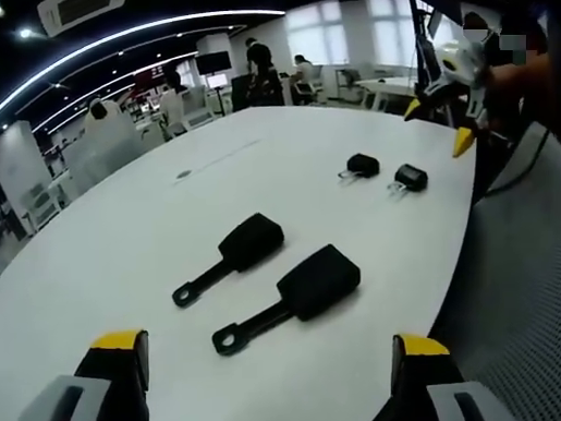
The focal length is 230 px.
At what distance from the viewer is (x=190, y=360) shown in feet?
0.59

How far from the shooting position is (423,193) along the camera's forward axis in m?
0.33

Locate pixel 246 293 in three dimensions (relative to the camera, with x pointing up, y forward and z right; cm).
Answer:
(-9.2, 24.1, -3.7)

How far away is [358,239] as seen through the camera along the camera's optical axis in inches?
10.91

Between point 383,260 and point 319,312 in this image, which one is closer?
point 319,312

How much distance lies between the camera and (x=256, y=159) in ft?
1.74

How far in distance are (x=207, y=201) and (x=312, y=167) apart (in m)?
0.21

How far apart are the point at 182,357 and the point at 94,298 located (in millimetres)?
211

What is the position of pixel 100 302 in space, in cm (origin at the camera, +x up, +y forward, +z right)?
(-13.7, 25.1, -27.1)

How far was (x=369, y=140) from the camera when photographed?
0.52 meters

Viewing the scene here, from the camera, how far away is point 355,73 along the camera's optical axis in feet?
10.96

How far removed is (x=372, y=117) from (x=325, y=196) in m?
0.49

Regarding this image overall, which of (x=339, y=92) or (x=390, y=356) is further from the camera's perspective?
(x=339, y=92)

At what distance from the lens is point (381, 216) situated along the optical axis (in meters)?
0.30

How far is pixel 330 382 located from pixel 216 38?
662.5 cm

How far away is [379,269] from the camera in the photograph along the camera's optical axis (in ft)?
0.77

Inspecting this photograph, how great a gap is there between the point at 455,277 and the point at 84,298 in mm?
532

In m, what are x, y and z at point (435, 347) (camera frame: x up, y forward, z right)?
(-0.062, 0.076, 0.074)

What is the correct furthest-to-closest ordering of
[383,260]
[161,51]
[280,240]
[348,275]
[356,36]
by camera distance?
[161,51]
[356,36]
[280,240]
[383,260]
[348,275]

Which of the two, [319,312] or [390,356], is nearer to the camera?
[390,356]

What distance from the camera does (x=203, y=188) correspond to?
0.47 meters

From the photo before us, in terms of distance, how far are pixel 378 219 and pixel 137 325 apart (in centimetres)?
34.4

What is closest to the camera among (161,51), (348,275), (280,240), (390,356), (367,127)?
(390,356)
